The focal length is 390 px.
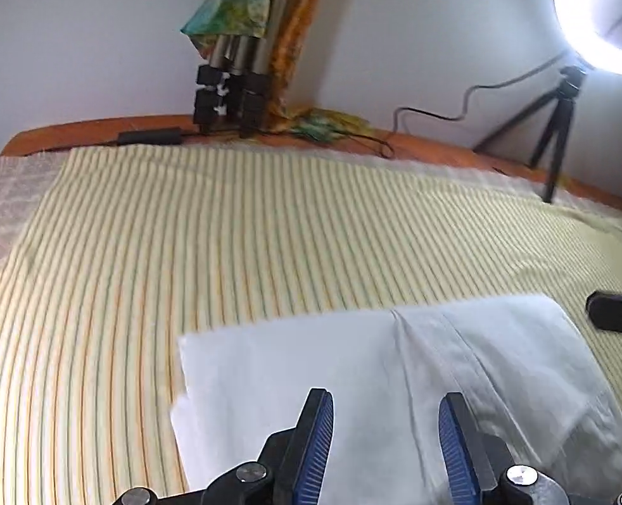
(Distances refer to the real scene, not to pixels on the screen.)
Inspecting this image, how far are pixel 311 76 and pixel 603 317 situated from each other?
39.8 cm

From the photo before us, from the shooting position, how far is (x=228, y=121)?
407 mm

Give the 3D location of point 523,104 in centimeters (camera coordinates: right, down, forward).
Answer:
(29.6, -22.6, 47.9)

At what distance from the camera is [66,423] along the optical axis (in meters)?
0.17

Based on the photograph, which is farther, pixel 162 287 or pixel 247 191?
pixel 247 191

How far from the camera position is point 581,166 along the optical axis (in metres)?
0.59

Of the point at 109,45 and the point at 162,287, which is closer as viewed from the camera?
the point at 162,287

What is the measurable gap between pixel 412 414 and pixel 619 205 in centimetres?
71.8

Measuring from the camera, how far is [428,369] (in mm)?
203

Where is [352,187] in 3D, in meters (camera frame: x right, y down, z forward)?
(0.039, -0.064, 0.373)

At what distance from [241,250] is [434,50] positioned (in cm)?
34.5

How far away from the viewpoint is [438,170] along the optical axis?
443mm

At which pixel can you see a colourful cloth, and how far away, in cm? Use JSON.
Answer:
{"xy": [241, 9], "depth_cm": 30.6}

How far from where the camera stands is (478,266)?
325 mm

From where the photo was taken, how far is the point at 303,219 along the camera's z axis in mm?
323

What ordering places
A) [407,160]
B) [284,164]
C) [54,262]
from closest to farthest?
[54,262] < [284,164] < [407,160]

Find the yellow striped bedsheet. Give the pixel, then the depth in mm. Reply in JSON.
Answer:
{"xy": [187, 238], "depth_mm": 281}

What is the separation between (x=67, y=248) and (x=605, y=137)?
79.5 cm

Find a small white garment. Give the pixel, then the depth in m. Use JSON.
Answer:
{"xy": [377, 366], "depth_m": 0.208}

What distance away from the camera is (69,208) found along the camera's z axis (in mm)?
283
